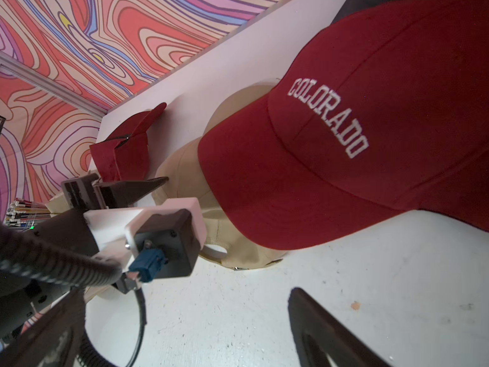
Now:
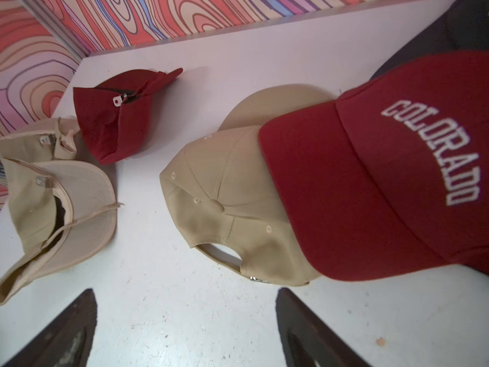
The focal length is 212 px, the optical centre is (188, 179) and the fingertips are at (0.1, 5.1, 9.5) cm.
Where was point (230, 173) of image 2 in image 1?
[181, 182]
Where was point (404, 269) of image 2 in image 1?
[353, 228]
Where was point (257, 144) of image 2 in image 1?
[197, 152]
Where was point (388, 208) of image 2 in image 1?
[313, 174]
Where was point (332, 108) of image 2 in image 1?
[265, 99]
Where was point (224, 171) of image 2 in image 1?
[177, 182]
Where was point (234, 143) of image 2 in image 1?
[181, 156]
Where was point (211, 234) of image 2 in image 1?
[205, 238]
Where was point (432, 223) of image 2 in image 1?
[353, 177]
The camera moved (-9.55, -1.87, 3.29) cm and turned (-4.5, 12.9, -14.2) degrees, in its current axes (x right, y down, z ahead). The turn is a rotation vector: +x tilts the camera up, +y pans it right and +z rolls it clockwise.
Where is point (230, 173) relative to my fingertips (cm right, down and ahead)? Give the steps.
Match in image 1: (181, 182)
Lens distortion: small
Without the rotation = (181, 182) rotated by (4.5, -12.9, 14.2) degrees = (134, 157)
Shift in x = 134 - 230 = -96 px
Pixels from centre = 134 - 188 = -54 px
Depth = (focal length · move right - pixels from centre · move ahead) / shift = (212 · (-9.55) - (-54) · 3.29) / (-96) = (-2024.6 - (-177.66)) / (-96) = -1846.94 / (-96) = 19.2 cm
Right of the camera = (x - centre x) · depth / focal length = (230 - 188) · 19.2 / 212 = 3.8 cm
Down from the camera = (y - centre y) · depth / focal length = (173 - 179) · 19.2 / 212 = -0.5 cm
Offset = (right, down, depth) - fingertips = (3.8, -0.5, 19.2) - (0.1, 5.1, 9.5) = (3.7, -5.6, 9.7) cm
Would closing now pinch that exact spot? no
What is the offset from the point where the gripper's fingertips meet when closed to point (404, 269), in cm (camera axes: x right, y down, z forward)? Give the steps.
Match in image 1: (353, 228)
Lens distortion: small
Without the rotation = (353, 228) rotated by (4.5, -12.9, 14.2) degrees = (273, 234)
Shift in x = 273 - 404 = -131 px
Pixels from centre = 273 - 188 = 85 px
Depth = (focal length · move right - pixels from centre · move ahead) / shift = (212 · (-9.55) - 85 · 3.29) / (-131) = (-2024.6 - 279.65) / (-131) = -2304.25 / (-131) = 17.6 cm
Right of the camera ≈ 18.0 cm
Down from the camera ≈ 7.0 cm
Offset = (right, down, depth) - fingertips = (18.0, 7.0, 17.6) - (0.1, 5.1, 9.5) = (17.9, 1.9, 8.1) cm
Would closing now pinch that exact spot? no
